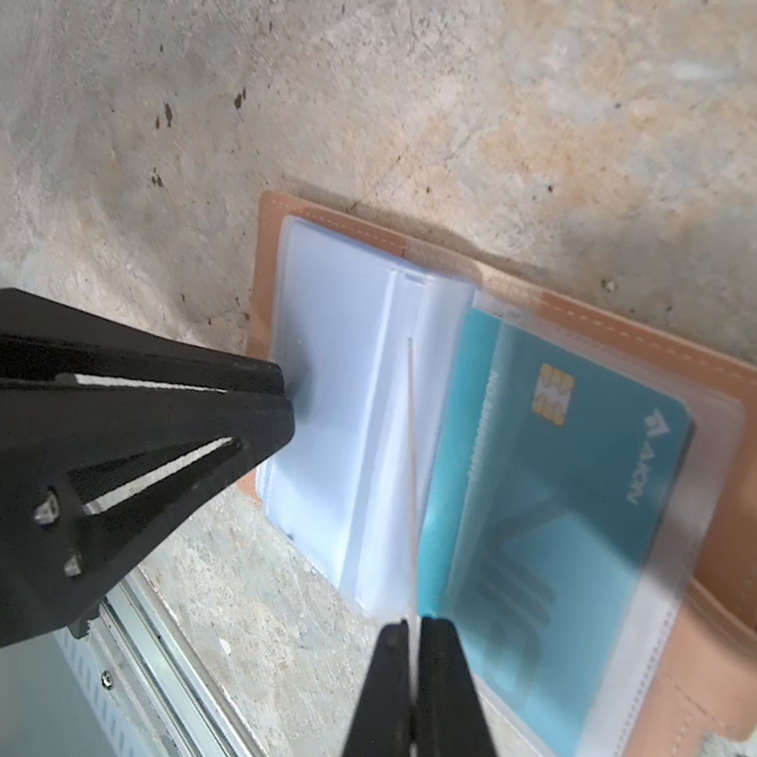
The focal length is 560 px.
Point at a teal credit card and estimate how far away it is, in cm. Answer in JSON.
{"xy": [559, 453], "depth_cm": 12.3}
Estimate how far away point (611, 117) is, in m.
0.12
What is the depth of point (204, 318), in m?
0.23
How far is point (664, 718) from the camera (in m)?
0.12
